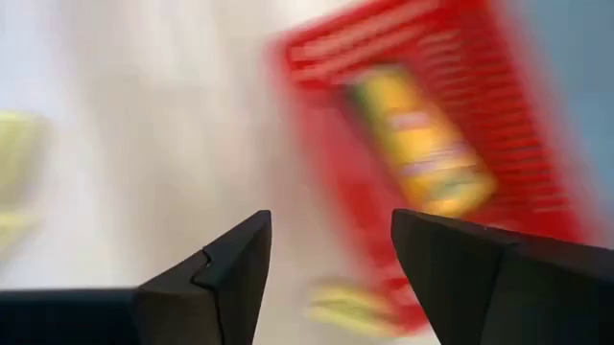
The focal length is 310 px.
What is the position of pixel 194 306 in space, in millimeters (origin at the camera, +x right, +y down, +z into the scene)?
(-19, 22, 51)

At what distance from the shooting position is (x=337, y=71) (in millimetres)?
177

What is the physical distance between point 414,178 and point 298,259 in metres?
0.089

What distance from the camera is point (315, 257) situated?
0.202 m

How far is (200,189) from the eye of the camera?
0.655ft

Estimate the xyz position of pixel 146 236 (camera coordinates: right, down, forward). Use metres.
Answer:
(-0.104, 0.042, 0.200)

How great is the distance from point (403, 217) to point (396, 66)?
11.2cm

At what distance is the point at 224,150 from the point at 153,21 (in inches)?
3.70

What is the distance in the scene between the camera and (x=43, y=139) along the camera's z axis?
19.7 centimetres

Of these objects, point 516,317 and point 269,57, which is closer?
point 516,317

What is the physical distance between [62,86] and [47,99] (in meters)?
0.013

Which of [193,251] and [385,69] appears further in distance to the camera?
[193,251]

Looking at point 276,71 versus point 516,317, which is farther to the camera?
point 276,71

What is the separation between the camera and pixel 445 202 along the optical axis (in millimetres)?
180

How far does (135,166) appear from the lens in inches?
7.82

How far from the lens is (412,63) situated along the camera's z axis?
0.178 m

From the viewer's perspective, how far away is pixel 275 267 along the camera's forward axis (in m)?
0.202

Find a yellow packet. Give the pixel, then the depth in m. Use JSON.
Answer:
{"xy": [421, 144], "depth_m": 0.181}
